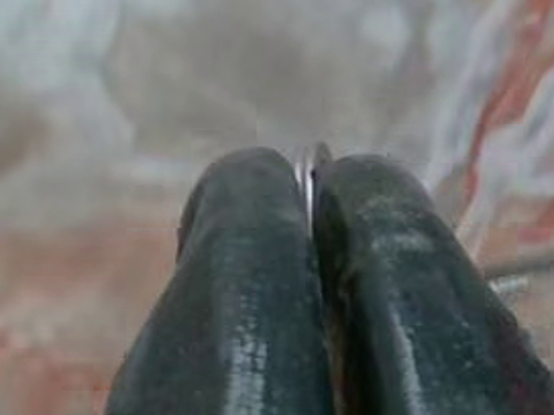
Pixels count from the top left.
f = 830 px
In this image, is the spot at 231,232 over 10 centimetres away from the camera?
No
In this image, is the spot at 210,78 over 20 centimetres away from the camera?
Yes
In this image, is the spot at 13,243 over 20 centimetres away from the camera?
Yes
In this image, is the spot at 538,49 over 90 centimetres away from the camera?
No
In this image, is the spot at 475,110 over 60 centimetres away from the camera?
No
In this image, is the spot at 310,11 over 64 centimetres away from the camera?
No
